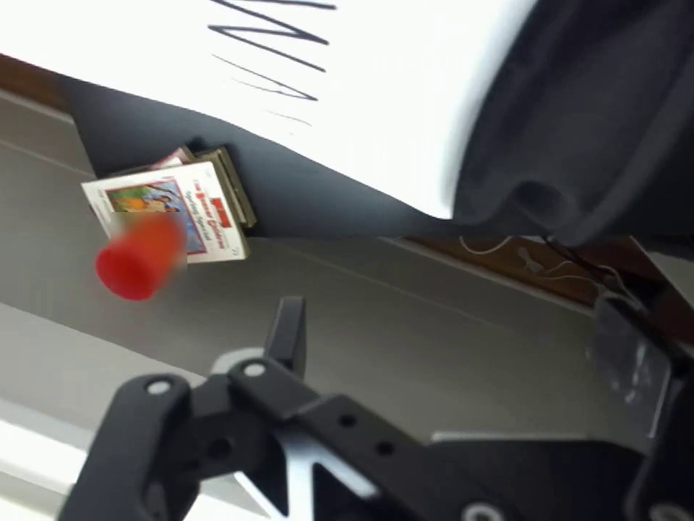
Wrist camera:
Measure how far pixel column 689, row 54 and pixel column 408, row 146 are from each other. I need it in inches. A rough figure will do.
6 in
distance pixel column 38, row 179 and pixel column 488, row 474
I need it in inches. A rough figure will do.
44 in
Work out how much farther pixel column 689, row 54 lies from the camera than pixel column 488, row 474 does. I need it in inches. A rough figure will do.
5 in
